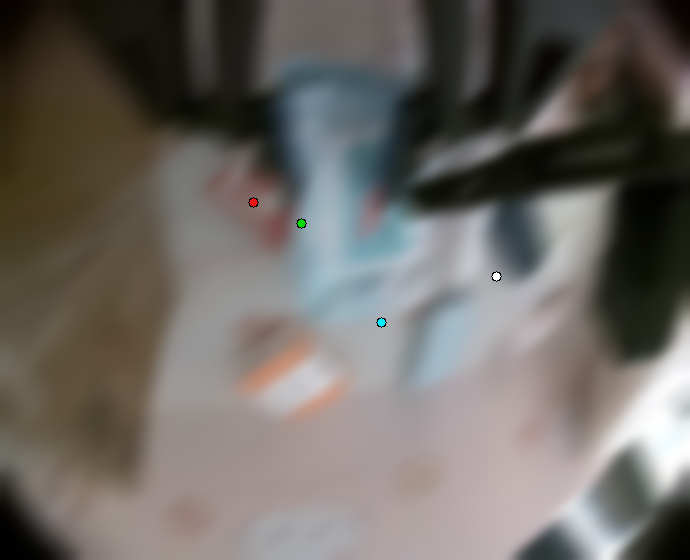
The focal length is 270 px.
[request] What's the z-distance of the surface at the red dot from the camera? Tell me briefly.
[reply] Roughly 18.7 cm from the viewpoint.
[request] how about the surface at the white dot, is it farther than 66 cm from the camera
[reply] no
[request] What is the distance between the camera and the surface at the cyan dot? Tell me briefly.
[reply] Roughly 29.4 cm.
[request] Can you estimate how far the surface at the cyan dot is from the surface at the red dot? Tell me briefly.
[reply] Somewhere around 18.9 cm.
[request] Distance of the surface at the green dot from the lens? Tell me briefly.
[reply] Maybe 12.4 cm.
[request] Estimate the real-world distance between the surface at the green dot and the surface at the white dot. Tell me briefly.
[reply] That's roughly 30.2 cm.
